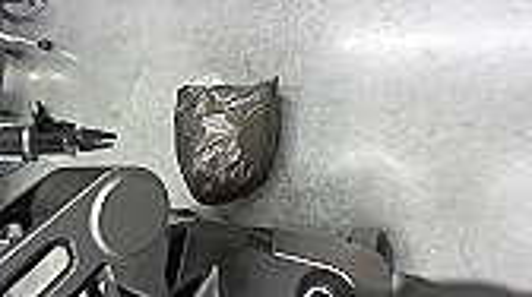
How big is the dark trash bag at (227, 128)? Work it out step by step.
Physical span ≈ 28.9 cm
Opposite edges: (225, 87), (233, 200)
Apparent span = √((233 − 225)² + (200 − 87)²) = 113 px
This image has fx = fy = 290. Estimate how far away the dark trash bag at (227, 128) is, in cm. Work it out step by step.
Distance from the camera = focal length × physical span / apparent span = 290 × 28.9 / 113 = 74.2 cm
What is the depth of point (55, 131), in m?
0.585
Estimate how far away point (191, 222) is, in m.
0.709
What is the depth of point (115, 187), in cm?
36.4
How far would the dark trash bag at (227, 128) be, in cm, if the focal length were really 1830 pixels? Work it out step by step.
Distance from the camera = focal length × physical span / apparent span = 1830 × 28.9 / 113 = 468.0 cm
